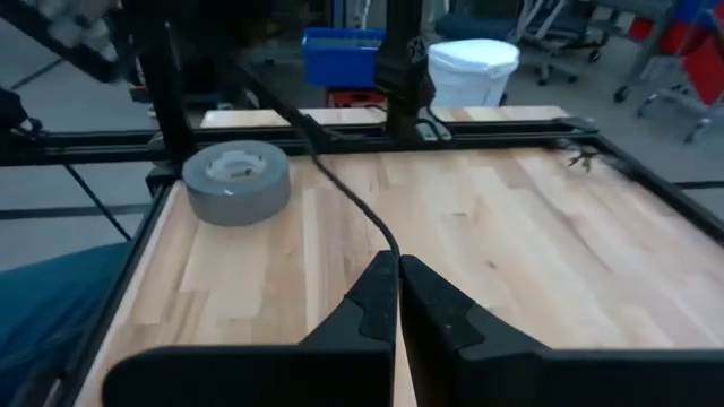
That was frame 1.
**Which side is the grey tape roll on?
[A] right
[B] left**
[B] left

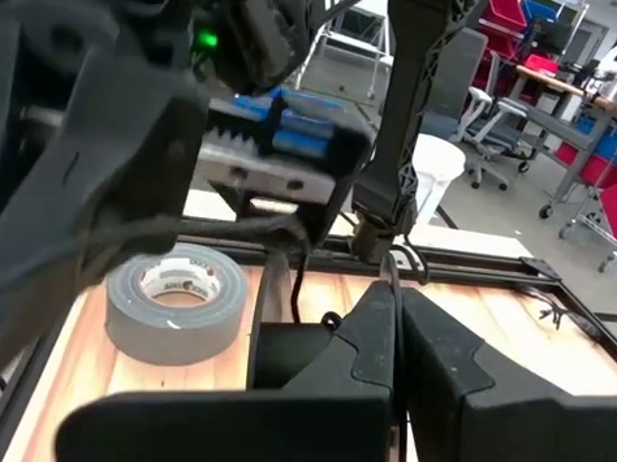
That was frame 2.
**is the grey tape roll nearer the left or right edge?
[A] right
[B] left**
[B] left

